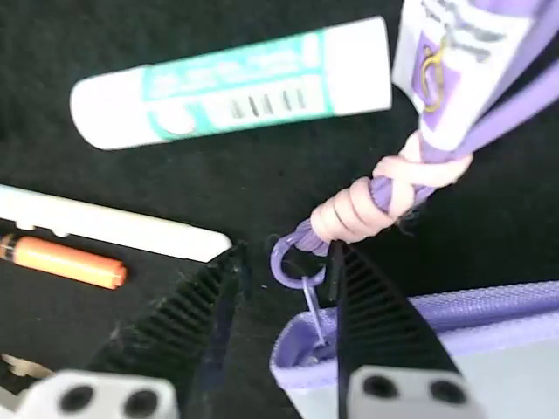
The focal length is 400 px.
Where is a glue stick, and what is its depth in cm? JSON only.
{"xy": [231, 82], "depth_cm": 9.5}
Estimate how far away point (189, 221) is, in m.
0.14
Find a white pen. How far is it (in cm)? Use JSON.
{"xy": [105, 223], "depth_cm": 14.5}
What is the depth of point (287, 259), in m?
0.14
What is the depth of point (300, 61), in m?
0.09
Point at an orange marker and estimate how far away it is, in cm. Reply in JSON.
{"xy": [62, 260], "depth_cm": 15.9}
